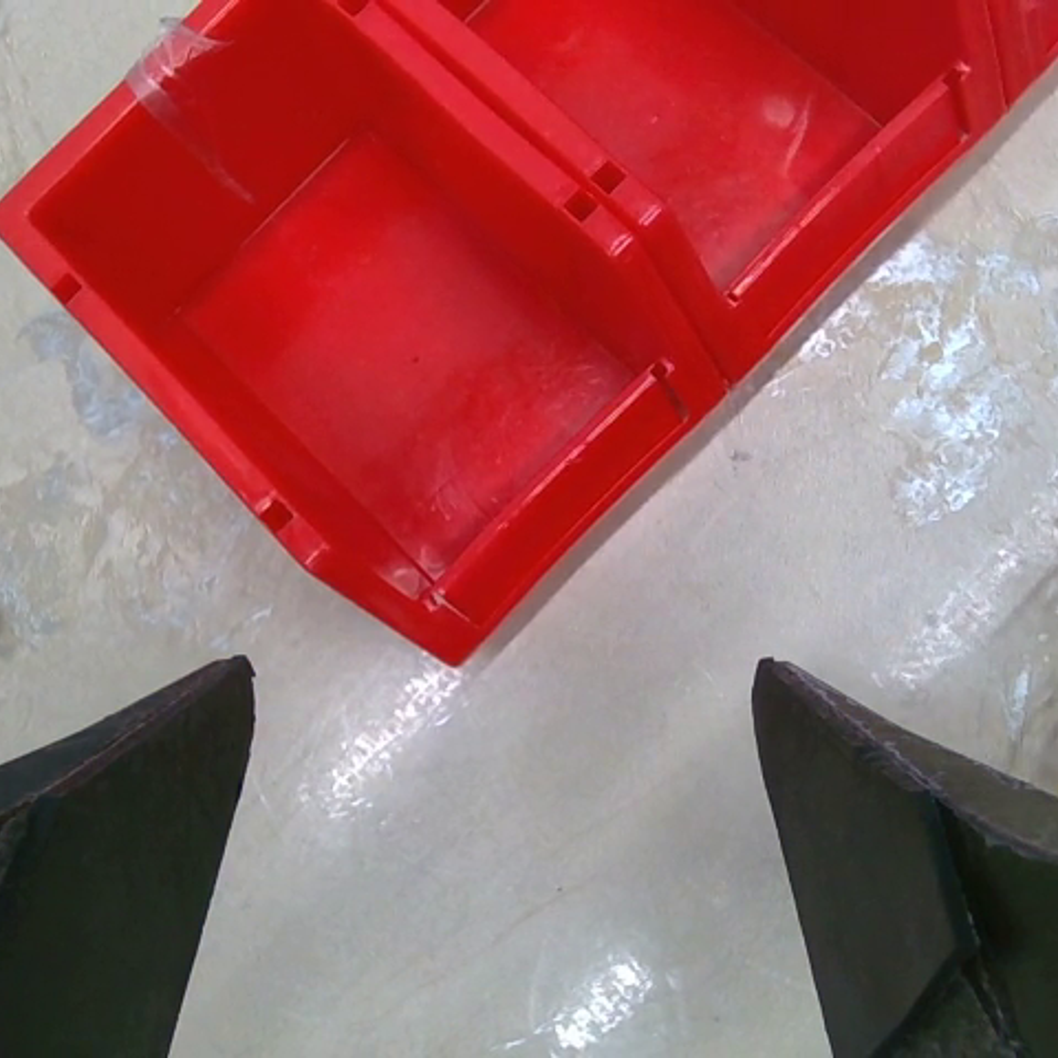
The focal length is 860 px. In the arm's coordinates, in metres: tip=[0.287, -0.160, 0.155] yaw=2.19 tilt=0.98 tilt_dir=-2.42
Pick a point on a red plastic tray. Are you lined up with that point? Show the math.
Red plastic tray: pixel (761, 133)
Spot straight below the gripper: (575, 665)
Gap right in the picture ~ 0.065 m
Gap up in the picture ~ 0.184 m
Picture right, in the arm's axes = (cos(yaw), sin(yaw)) = (cos(2.19), sin(2.19)) = (-0.580, 0.814)
Picture up, in the arm's axes = (-sin(yaw), cos(yaw)) = (-0.814, -0.580)
Move = gap right * picture right + gap up * picture up = 0.065 * (-0.580, 0.814) + 0.184 * (-0.814, -0.580) = (-0.187, -0.054) m
Goal = tip + move = (0.287, -0.160) + (-0.187, -0.054) = (0.100, -0.214) m
Distance to move = sqrt((-0.187)**2 + (-0.054)**2) = 0.195 m
Lined up (within 0.02 m)? 0.195 >= 0.02, so no
